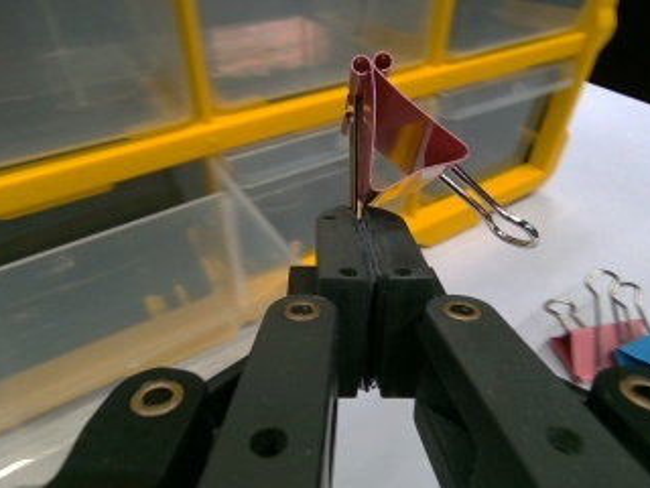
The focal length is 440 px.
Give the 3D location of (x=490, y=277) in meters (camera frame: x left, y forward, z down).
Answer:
(-0.104, 0.277, 0.021)

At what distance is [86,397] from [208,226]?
0.342 ft

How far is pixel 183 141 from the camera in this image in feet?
0.553

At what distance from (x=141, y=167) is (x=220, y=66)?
0.158 ft

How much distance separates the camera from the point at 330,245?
0.098m

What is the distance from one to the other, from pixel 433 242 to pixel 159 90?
0.651 feet

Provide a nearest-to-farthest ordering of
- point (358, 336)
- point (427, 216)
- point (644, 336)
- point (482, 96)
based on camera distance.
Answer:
1. point (358, 336)
2. point (644, 336)
3. point (482, 96)
4. point (427, 216)

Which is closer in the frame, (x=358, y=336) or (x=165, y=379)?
(x=165, y=379)

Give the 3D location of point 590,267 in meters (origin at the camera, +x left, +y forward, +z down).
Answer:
(-0.174, 0.286, 0.015)

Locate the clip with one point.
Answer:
(405,139)

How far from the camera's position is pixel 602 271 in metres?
0.281

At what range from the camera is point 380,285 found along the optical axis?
0.085 metres

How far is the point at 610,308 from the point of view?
26.0 cm

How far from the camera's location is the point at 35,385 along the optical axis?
181 millimetres

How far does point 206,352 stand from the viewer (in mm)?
229

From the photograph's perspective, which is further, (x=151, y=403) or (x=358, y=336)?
(x=358, y=336)

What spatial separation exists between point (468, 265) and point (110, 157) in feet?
0.712

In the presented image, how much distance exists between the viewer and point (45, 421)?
0.656 ft
